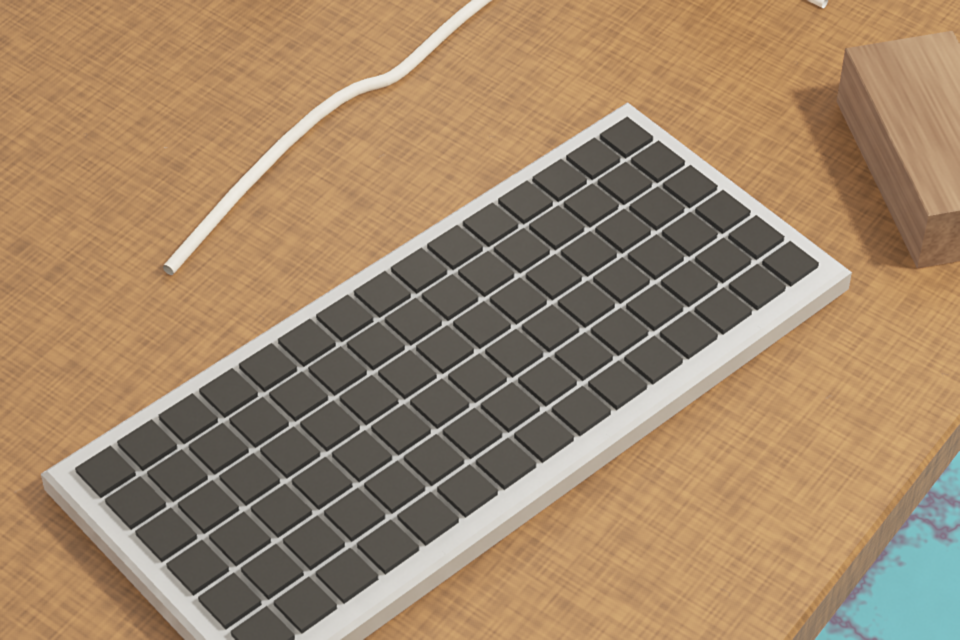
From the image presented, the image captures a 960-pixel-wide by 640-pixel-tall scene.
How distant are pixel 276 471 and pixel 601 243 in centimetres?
16.7

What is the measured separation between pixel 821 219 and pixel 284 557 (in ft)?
0.919

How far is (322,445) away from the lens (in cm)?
86.5

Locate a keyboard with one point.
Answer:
(444, 392)

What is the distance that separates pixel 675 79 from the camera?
3.336 feet

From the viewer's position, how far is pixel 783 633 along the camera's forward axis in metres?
0.829

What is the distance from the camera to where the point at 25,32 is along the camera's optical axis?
1.037 m

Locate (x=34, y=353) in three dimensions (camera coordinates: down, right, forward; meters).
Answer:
(0.013, -0.176, 0.914)

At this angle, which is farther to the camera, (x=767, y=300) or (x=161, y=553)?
(x=767, y=300)

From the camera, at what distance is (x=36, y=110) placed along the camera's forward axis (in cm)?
100.4

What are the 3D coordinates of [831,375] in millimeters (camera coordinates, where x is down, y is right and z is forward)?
(22, 138, 907)

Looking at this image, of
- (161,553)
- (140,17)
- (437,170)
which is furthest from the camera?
(140,17)

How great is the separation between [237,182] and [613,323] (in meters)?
0.181

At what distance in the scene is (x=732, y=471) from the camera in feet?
2.874

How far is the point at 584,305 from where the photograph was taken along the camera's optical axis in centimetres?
90.8

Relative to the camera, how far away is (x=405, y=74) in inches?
39.99

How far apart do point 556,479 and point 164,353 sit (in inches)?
6.68

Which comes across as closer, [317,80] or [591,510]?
[591,510]
